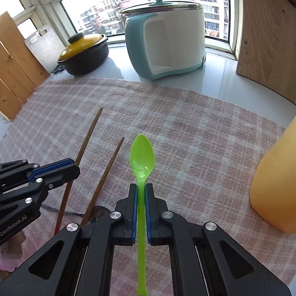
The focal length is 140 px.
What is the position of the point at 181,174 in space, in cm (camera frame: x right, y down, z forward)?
(4.2, 3.2, 17.0)

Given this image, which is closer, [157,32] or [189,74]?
[157,32]

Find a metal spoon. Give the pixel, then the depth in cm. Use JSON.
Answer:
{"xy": [95, 214], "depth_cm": 16.4}

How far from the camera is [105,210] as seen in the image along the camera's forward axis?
0.17m

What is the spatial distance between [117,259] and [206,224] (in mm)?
138

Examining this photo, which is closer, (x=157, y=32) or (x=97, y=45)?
(x=157, y=32)

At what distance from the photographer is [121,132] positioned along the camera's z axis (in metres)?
0.22

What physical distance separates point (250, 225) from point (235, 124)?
0.15 m

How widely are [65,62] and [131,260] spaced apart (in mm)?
454

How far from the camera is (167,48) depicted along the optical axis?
7.75 inches

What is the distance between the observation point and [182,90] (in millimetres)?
231

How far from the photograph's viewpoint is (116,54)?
0.36m

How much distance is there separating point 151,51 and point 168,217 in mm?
233

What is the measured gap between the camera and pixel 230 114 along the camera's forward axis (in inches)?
7.64

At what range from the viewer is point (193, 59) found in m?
0.23

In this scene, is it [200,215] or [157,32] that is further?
[157,32]

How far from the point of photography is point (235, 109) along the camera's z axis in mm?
198

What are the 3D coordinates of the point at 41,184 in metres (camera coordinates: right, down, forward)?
(-0.098, 0.034, 0.099)

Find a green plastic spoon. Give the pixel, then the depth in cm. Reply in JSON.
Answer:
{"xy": [142, 155], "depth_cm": 13.1}

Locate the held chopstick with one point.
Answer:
(89, 134)
